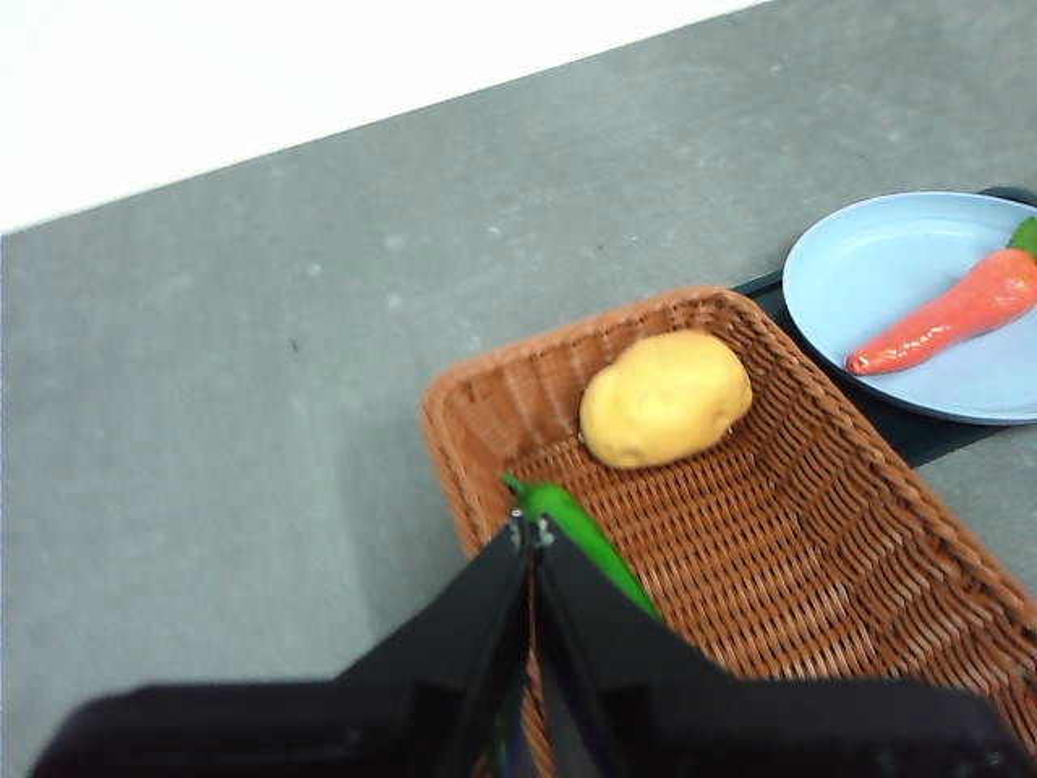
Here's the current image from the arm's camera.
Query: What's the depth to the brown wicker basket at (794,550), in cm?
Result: Maybe 36.3 centimeters.
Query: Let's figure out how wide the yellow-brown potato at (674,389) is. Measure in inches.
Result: 3.5 inches
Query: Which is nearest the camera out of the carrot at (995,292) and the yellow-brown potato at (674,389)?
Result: The yellow-brown potato, it seems.
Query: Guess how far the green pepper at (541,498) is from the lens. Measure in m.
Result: Close to 0.363 meters.
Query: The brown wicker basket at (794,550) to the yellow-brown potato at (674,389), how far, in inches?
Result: Roughly 3.9 inches in a straight line.
